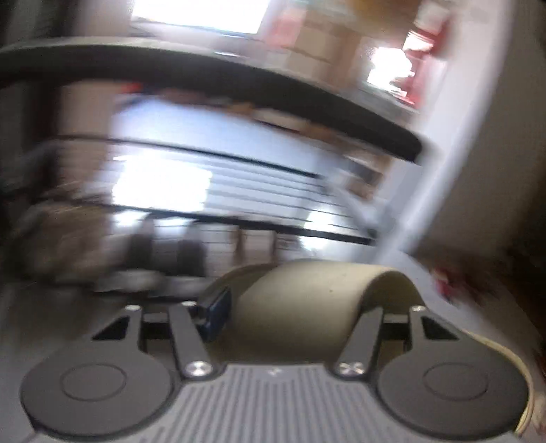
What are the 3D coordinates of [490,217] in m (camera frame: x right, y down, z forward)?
(1.372, -0.046, 1.274)

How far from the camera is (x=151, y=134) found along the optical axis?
1.472 meters

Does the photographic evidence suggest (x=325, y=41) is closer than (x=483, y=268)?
No

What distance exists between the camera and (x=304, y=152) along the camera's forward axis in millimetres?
2159

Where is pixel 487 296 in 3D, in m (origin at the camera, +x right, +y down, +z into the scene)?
(1.280, 0.426, 1.159)

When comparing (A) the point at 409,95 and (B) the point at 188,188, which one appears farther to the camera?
(A) the point at 409,95

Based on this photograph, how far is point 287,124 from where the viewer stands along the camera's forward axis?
2649 mm

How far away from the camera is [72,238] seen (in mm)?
452

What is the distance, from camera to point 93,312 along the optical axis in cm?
45.9

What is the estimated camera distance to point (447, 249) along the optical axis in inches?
51.66

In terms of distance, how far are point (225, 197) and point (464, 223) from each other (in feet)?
4.229

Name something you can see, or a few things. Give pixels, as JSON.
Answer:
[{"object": "tan slipper", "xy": [300, 301]}, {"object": "shoe rack", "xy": [237, 81]}]

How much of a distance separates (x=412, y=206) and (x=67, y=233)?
1.391 m

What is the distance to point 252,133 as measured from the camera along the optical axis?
7.135ft

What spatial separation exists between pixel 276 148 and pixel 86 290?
1.752m

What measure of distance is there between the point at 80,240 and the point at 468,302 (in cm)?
153.6

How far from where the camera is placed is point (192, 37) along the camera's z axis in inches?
92.17

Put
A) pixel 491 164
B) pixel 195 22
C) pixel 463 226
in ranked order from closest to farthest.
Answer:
1. pixel 491 164
2. pixel 463 226
3. pixel 195 22
